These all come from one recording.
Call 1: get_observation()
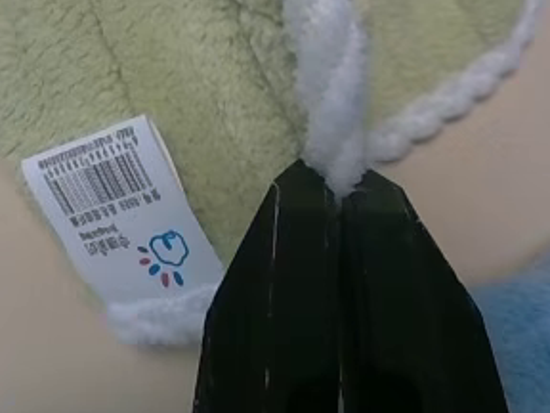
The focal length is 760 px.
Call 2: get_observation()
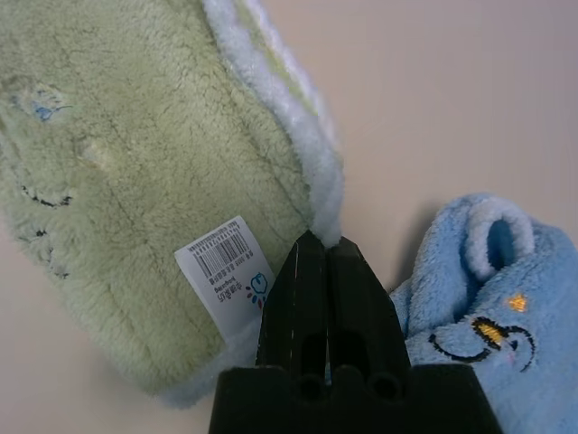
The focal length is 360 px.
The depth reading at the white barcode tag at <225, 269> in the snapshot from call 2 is 5 inches.
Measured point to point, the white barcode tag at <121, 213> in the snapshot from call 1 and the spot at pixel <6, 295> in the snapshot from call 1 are 1 inch apart.
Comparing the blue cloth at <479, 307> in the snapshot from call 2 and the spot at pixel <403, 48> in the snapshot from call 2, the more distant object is the spot at pixel <403, 48> in the snapshot from call 2.
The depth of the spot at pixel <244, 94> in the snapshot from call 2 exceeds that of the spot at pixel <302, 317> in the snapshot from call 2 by 2 inches.
